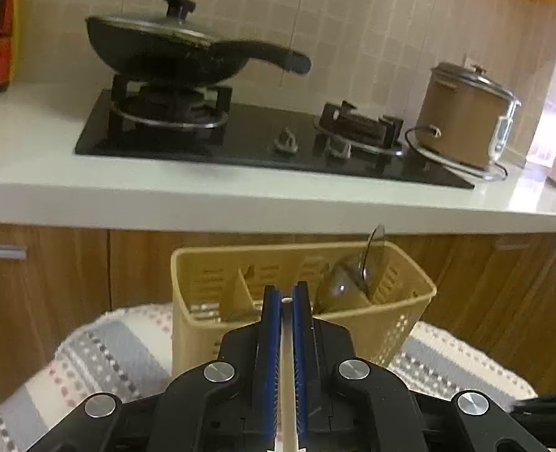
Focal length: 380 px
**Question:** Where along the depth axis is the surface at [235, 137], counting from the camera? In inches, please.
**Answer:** 23.9

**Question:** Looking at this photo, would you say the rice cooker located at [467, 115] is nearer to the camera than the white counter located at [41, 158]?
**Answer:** No

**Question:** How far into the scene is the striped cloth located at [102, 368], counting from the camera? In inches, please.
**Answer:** 11.9

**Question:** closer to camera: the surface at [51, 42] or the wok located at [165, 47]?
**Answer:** wok located at [165, 47]

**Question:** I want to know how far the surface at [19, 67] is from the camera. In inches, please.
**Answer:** 27.9

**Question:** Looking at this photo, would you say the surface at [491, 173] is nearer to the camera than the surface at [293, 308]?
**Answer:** No

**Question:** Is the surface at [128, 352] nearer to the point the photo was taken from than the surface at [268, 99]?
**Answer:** Yes

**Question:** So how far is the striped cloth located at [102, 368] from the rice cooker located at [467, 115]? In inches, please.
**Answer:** 37.1

